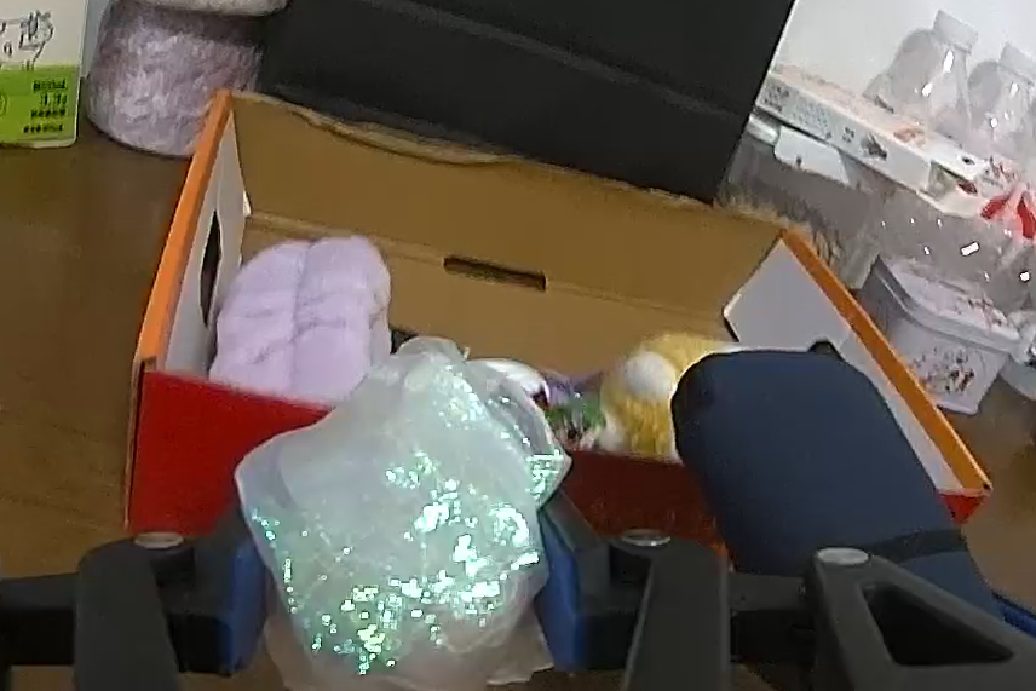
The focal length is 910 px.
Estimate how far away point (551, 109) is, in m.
0.48
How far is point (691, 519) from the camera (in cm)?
28.0
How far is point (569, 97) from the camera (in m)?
0.47
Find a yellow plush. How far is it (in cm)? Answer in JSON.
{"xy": [640, 386], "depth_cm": 34.5}
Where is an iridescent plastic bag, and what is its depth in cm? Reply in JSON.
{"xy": [392, 517], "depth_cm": 12.4}
